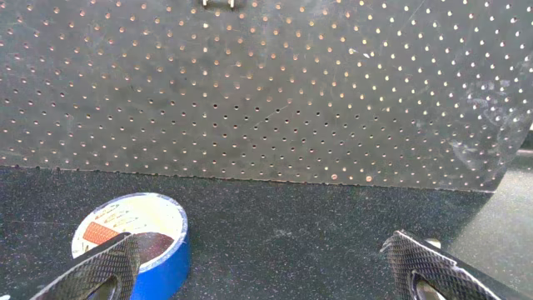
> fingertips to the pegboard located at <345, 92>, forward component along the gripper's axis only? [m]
0.242 meters
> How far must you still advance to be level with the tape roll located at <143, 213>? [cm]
12.7 centimeters
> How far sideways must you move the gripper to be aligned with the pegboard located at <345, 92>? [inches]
3.5 inches right
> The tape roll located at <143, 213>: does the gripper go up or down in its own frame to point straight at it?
down
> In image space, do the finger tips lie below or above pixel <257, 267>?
above
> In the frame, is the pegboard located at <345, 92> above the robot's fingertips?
yes
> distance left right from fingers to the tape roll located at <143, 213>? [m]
0.119 meters left
